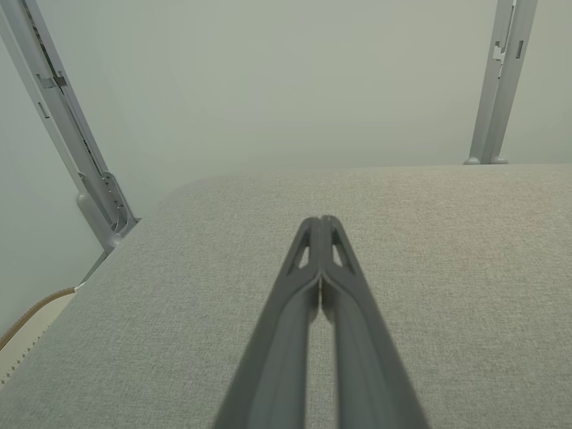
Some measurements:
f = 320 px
**Estimate how far from the lens the spot at pixel <430, 104> is.**
The depth is 27.7 in.

**How far does the spot at pixel <389, 230> lie from the point of view of this shot?**
It's roughly 13.9 in from the lens.

**Say which is more distant from the camera: the spot at pixel <452, 328> or the spot at pixel <270, 39>.**
I think the spot at pixel <270, 39>.

